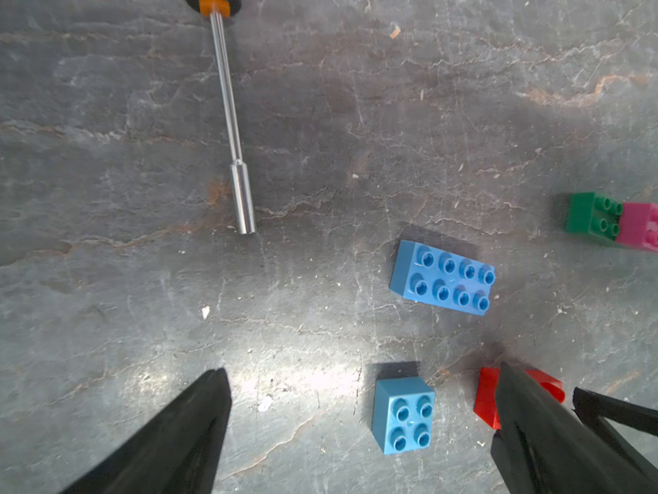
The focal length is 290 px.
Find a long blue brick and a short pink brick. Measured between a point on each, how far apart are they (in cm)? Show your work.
Long blue brick: pixel (442, 279), depth ≈ 18.0 cm
Short pink brick: pixel (646, 227), depth ≈ 22.2 cm
Gap in the image plane ≈ 17.0 cm
Depth gap = 22.2 - 18.0 = 4.2 cm
Total distance = sqrt(gap in the image plane^2 + depth gap^2) = sqrt(17.0^2 + 4.2^2) = 17.5 cm
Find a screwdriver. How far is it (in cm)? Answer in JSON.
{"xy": [229, 105], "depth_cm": 14.2}
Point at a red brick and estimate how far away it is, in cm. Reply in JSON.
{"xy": [484, 395], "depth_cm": 21.1}
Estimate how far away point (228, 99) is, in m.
0.142
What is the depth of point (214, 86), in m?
0.150
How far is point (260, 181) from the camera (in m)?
0.159
